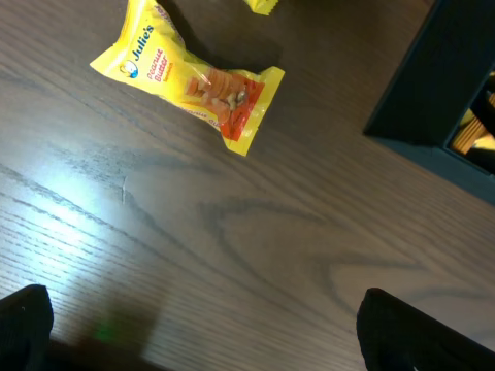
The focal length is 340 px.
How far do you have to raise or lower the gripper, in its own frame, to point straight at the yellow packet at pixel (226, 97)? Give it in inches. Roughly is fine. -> 1 inch up
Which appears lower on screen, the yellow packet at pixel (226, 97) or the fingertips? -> the fingertips
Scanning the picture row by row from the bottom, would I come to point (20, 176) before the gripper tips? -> no
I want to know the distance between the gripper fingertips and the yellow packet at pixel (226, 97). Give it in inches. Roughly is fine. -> 6 inches
